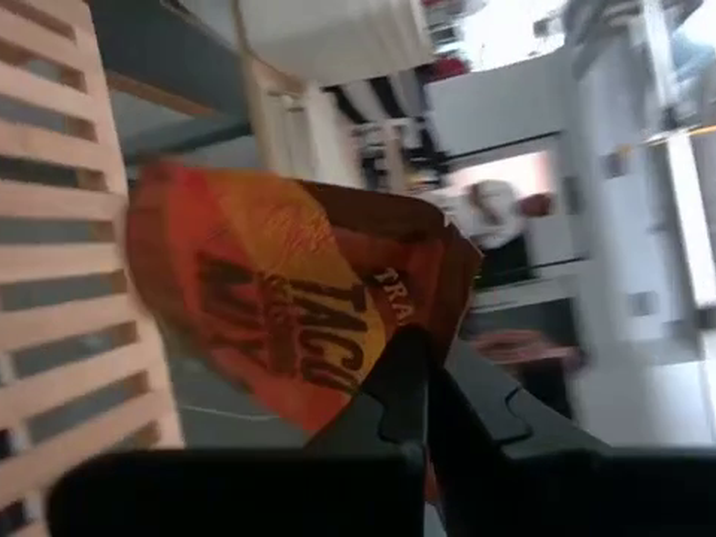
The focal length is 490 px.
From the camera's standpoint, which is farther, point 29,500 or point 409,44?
point 409,44

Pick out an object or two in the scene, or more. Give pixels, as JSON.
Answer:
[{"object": "orange packet", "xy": [294, 305]}]

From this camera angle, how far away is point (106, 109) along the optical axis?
266 mm

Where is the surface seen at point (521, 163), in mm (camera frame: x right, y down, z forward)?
(1232, -792, 3586)

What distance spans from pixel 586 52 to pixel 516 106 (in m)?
0.600

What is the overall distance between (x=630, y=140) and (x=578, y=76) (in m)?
0.604

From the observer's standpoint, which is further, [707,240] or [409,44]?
[707,240]

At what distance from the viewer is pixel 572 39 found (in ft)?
11.289

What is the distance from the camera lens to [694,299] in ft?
10.006

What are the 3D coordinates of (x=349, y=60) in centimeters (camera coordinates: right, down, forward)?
(-1.6, -44.1, 101.7)

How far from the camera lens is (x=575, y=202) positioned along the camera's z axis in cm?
350.1

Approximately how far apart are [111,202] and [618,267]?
12.381ft

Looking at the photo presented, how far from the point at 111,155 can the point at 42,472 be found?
0.516 feet

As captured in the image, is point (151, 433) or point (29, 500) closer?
point (29, 500)

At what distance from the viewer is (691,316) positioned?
3.100 meters

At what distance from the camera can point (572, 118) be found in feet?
11.448

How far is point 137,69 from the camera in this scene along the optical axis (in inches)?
67.34

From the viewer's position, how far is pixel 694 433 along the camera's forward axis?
3.345m
